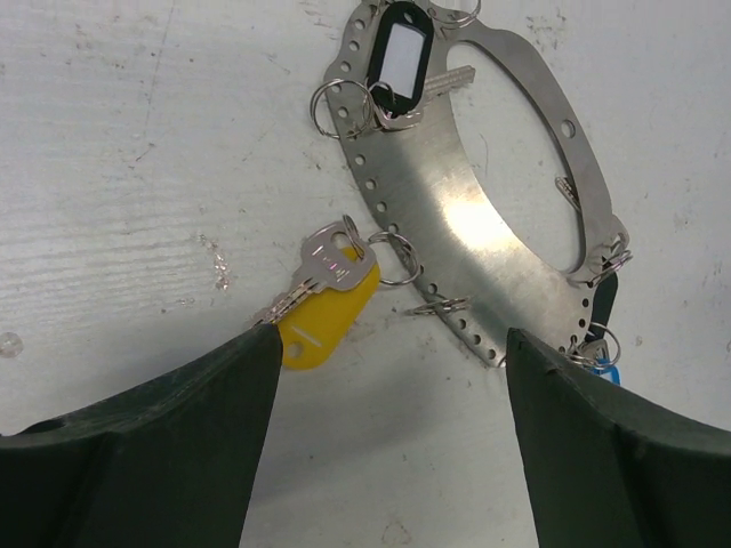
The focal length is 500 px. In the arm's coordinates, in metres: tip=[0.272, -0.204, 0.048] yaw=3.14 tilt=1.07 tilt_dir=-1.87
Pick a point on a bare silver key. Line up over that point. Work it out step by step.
Bare silver key: at (328, 271)
Spot straight below the gripper: (347, 335)
Gap right in the image: about -0.010 m
Gap up in the image: about 0.023 m
Image right, in the arm's axes = (cos(yaw), sin(yaw)) = (cos(3.14), sin(3.14)) = (-1.000, 0.002)
Image up, in the arm's axes = (-sin(yaw), cos(yaw)) = (-0.002, -1.000)
Move = gap right * image right + gap up * image up = -0.010 * (-1.000, 0.002) + 0.023 * (-0.002, -1.000) = (0.010, -0.023) m
Target = tip + move = (0.272, -0.204) + (0.010, -0.023) = (0.282, -0.227) m
Length of the move = sqrt(0.010^2 + (-0.023)^2) = 0.025 m
Already lined up (within 0.02 m)? 0.025 >= 0.02, so no
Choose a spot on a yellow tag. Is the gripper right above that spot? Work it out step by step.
Yellow tag: at (315, 325)
Spot straight below the gripper: (347, 335)
Gap right in the image: about -0.015 m
Gap up in the image: about 0.004 m
Image right, in the arm's axes = (cos(yaw), sin(yaw)) = (cos(3.14), sin(3.14)) = (-1.000, 0.002)
Image up, in the arm's axes = (-sin(yaw), cos(yaw)) = (-0.002, -1.000)
Move = gap right * image right + gap up * image up = -0.015 * (-1.000, 0.002) + 0.004 * (-0.002, -1.000) = (0.015, -0.004) m
Target = tip + move = (0.272, -0.204) + (0.015, -0.004) = (0.287, -0.208) m
Length of the move = sqrt(0.015^2 + (-0.004)^2) = 0.016 m
Lined up (within 0.02 m)? 0.016 < 0.02, so yes
